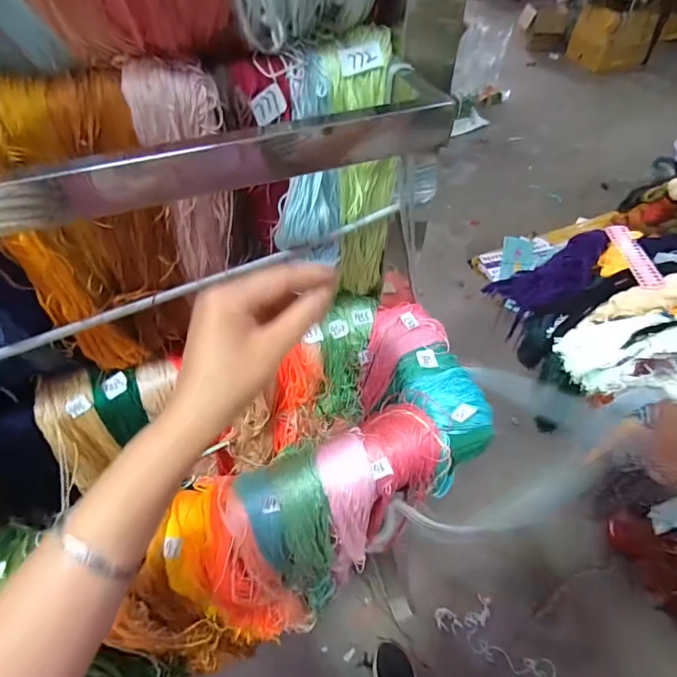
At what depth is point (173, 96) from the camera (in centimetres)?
29.8

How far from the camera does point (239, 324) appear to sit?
27.6 centimetres

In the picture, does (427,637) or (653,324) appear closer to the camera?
(653,324)

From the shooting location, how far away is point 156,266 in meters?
0.383

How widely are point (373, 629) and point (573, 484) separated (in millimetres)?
677

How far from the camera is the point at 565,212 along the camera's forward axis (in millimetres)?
2115

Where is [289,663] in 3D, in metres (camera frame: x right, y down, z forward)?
(-0.128, 0.850, 1.104)

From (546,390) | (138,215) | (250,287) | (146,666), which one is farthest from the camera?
(546,390)

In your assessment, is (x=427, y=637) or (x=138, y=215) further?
(x=427, y=637)

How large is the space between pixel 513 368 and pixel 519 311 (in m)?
0.173

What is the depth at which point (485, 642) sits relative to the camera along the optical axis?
111.3 centimetres

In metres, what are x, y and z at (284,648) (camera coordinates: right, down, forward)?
(-0.142, 0.816, 1.113)

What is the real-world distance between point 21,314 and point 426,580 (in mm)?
1199

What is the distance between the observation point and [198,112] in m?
0.306

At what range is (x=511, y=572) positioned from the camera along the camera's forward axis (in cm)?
119.3

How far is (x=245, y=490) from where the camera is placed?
0.433m

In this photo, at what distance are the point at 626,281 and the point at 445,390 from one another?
85.4 centimetres

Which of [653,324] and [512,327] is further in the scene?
[512,327]

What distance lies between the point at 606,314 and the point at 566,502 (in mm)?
557

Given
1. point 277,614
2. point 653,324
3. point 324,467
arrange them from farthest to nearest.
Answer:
point 653,324
point 277,614
point 324,467

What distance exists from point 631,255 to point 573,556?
826mm

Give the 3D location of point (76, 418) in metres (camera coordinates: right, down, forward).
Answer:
(-0.293, 0.090, 0.472)

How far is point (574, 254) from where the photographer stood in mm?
1152
